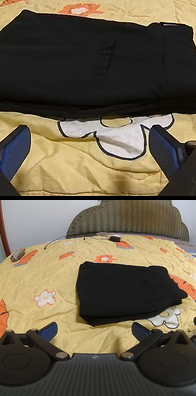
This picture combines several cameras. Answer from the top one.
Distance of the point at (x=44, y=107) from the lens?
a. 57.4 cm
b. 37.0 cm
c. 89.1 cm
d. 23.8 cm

d

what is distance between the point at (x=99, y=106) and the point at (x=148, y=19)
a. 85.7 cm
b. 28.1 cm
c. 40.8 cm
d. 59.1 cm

b

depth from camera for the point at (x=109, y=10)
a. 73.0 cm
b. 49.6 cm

b

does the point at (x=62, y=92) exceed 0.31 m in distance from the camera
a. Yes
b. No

b

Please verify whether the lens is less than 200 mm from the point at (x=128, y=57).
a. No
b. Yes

a

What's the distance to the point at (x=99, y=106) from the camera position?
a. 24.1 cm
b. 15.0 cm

a

